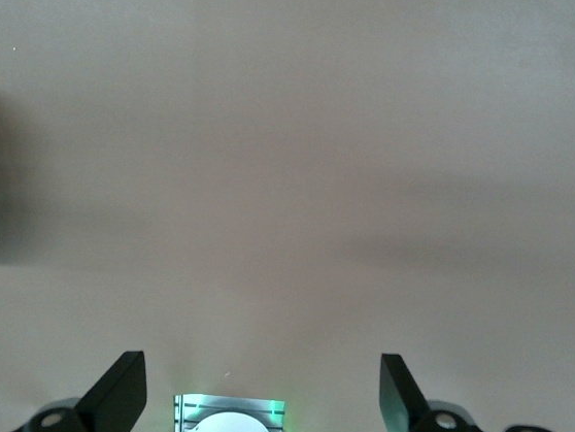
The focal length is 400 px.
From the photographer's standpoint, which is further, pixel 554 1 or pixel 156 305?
pixel 156 305

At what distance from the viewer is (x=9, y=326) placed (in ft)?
2.129

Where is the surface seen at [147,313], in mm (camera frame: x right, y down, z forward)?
(-224, 157, 642)

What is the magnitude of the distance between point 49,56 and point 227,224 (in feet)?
1.021

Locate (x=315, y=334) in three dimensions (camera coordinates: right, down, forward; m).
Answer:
(0.047, 0.196, 0.657)

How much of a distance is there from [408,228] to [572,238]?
0.256 m

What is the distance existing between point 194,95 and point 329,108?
177mm

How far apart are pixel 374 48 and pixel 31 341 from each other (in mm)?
697

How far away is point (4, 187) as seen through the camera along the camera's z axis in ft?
1.854

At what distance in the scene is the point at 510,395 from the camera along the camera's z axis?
706mm

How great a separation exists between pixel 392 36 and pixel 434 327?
45.2 cm

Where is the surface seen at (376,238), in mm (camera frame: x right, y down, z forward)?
(134, 34, 596)

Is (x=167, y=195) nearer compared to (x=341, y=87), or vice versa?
(x=341, y=87)

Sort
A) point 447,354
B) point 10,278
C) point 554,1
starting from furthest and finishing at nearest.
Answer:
point 447,354
point 10,278
point 554,1

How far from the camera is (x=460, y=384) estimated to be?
2.282 ft

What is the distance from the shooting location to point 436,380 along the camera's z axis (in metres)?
0.692

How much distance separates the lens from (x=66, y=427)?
0.104m

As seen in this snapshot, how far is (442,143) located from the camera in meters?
0.544

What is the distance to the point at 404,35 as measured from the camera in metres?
0.495

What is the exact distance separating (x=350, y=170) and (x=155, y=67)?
290 millimetres

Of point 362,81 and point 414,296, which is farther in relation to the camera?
point 414,296

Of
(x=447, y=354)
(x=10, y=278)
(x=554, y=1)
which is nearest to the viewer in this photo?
(x=554, y=1)

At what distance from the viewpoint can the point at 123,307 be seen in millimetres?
638
